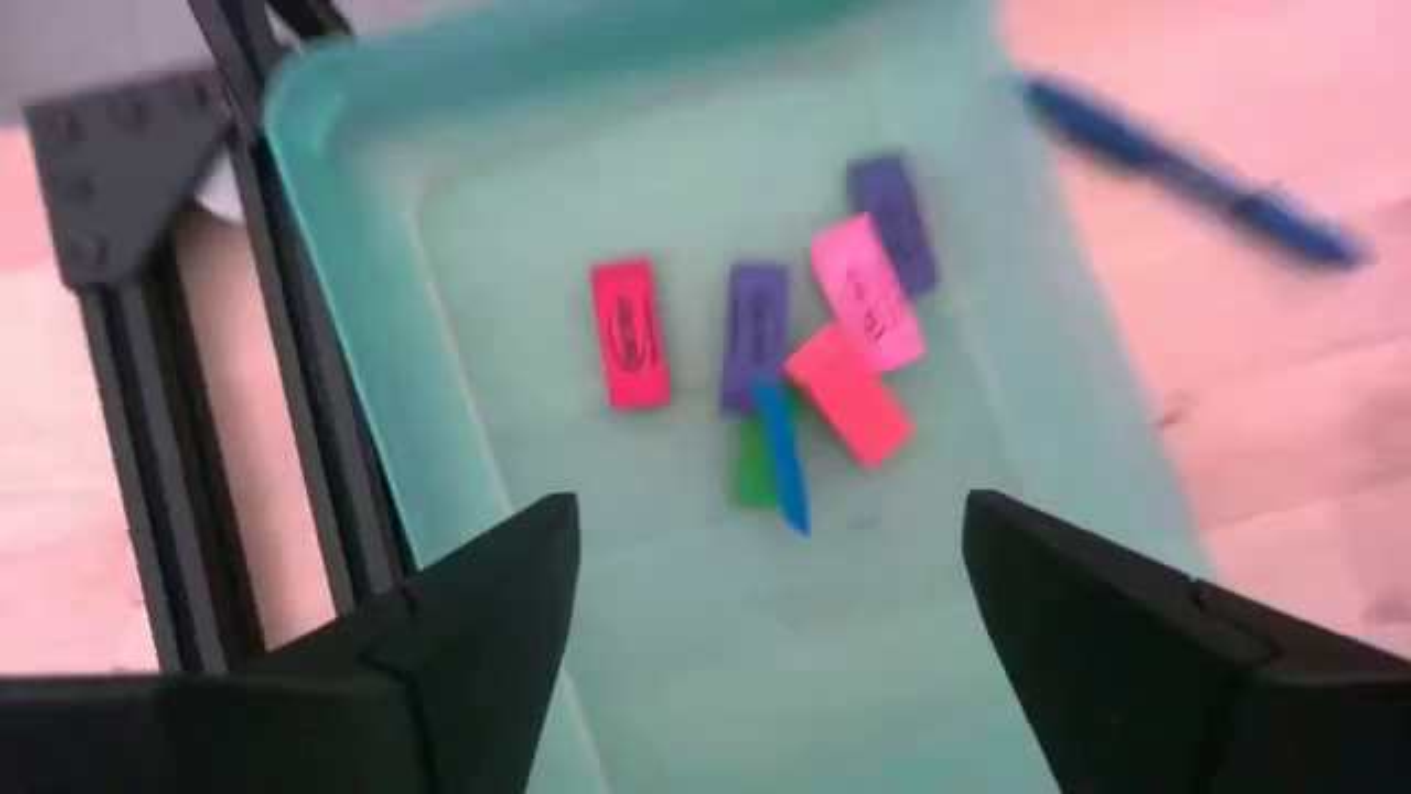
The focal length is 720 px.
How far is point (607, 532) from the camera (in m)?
0.240
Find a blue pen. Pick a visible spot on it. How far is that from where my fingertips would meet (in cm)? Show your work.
Where the fingertips would meet: at (777, 528), depth: about 11.0 cm
Blue pen: at (1191, 170), depth: about 25.0 cm
Forward = object depth - fingertip depth = 25.0 - 11.0 = 14.0 cm
Right of the fingertips: about 16.0 cm
Down from the fingertips: about -10.1 cm
Straight-line distance = sqrt(forward^2 + right^2 + down^2) = sqrt(14.0^2 + 16.0^2 + (-10.1)^2) = 23.5 cm
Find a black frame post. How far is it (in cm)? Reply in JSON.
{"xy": [287, 378], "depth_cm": 22.4}
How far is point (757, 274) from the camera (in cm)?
23.5
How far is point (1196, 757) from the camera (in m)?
0.063
